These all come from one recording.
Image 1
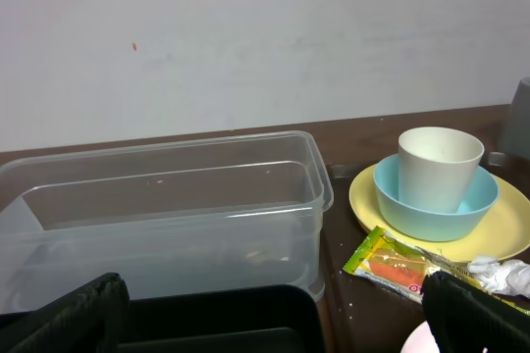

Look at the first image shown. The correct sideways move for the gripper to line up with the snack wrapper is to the right.
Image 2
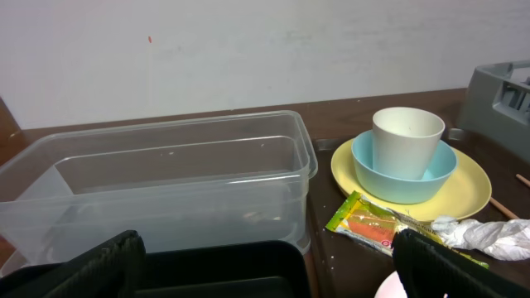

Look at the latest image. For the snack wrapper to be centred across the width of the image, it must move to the left.
